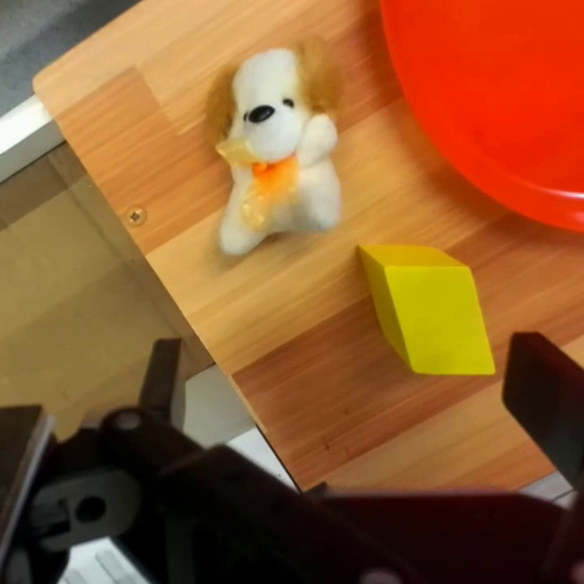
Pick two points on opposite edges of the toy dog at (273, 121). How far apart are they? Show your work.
Physical size ≈ 5.8 cm
Edges: (270, 49), (280, 232)
Size in the image = √((280 − 270)² + (232 − 49)²) = 183 px
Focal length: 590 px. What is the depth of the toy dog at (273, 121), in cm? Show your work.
Distance = focal length × physical size / size in the image = 590 × 5.8 / 183 = 18.7 cm
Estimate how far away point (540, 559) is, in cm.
8.3
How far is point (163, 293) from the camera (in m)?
0.336
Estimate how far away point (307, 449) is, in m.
0.247
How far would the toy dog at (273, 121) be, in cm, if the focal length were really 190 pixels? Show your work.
Distance = focal length × physical size / size in the image = 190 × 5.8 / 183 = 6.0 cm
